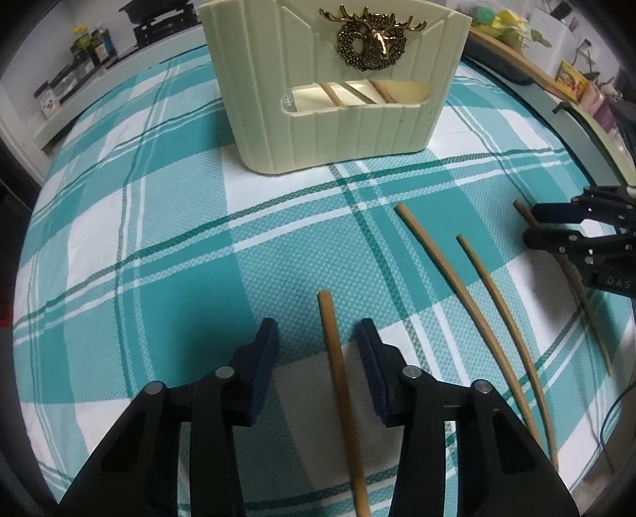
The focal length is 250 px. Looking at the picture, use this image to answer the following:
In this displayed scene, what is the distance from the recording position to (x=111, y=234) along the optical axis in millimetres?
148

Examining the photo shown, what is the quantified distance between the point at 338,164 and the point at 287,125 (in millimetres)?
51

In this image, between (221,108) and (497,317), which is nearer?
(497,317)

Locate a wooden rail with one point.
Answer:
[512, 52]

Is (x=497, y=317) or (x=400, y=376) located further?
(x=497, y=317)

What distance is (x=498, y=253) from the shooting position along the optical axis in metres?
0.138

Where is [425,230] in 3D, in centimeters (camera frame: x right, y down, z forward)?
(7.0, -2.1, 14.4)

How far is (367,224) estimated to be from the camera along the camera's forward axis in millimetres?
146

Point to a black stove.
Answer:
(151, 31)

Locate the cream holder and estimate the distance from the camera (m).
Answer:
(338, 135), 0.142 m

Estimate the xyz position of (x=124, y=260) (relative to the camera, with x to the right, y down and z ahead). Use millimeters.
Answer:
(-140, -2, 139)

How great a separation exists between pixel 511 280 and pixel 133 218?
0.285 metres

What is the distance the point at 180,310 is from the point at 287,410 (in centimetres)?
8.2

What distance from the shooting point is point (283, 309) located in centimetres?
12.7

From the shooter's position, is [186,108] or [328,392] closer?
[328,392]

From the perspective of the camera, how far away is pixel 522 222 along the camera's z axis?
149 millimetres

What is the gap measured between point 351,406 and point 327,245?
0.089m

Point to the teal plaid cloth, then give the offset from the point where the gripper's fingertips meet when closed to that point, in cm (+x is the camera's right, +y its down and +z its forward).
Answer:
(158, 247), offset (-10.7, -4.6, 1.2)

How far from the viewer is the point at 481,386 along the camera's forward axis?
0.063 metres

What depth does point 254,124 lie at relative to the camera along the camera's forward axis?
0.123m

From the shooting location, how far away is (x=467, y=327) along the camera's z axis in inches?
4.72
